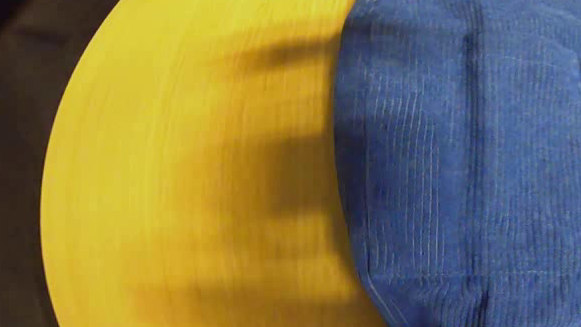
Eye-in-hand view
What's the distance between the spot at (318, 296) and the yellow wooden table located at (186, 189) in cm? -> 9.9 cm.
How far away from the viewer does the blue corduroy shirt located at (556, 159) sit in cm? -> 11.0 cm.
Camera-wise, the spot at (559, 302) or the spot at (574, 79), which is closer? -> The spot at (559, 302).
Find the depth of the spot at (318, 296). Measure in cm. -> 13.8 cm.
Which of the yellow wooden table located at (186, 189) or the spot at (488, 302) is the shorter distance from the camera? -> The spot at (488, 302).
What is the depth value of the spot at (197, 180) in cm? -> 17.6 cm.
